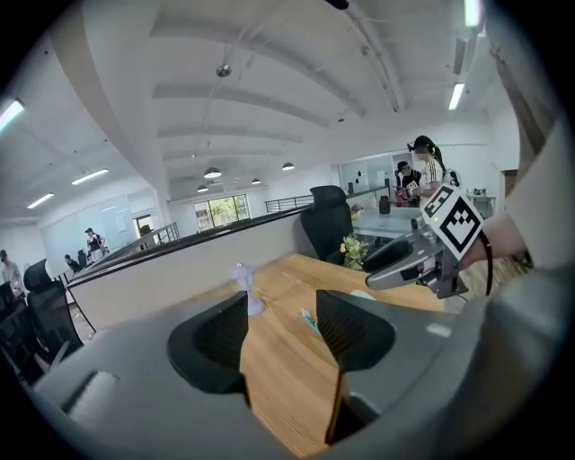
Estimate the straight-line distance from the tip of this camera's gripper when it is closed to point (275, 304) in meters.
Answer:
0.42

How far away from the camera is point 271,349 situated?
285 millimetres

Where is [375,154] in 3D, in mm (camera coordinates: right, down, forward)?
(3281, -2639, 3962)

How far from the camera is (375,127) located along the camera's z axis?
3.59 meters

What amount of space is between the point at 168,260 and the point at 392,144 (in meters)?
5.93

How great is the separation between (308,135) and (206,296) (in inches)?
266.94

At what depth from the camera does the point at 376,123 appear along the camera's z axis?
350.9cm

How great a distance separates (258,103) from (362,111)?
3.46 meters

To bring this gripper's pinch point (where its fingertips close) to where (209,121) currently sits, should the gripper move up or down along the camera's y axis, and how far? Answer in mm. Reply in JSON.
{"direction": "up", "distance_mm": 3126}

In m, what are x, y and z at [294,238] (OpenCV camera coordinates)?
(0.068, 0.076, 0.927)

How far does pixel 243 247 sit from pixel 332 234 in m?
0.64

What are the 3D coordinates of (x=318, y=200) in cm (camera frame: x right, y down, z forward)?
(23.1, -18.2, 89.1)

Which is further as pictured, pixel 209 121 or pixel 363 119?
pixel 363 119

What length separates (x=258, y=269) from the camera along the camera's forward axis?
2.449 ft

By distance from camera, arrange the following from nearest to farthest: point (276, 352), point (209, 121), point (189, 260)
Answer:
point (276, 352)
point (189, 260)
point (209, 121)

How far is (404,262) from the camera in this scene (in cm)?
15.4

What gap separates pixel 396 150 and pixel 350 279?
533.6cm

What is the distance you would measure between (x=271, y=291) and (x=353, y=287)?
13.02 inches

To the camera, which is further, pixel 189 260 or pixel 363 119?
pixel 363 119

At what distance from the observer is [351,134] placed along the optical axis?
168.48 inches

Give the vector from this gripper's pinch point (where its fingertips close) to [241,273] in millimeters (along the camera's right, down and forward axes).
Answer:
(-139, 87, 281)

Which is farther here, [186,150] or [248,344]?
[186,150]

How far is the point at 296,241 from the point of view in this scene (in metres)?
0.94

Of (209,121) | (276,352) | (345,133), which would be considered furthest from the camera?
(345,133)

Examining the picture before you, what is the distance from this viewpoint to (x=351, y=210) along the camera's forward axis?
4.984ft

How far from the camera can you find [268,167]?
7.01 metres

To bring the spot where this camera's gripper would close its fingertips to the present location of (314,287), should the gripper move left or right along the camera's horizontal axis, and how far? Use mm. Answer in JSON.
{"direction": "right", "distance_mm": 113}
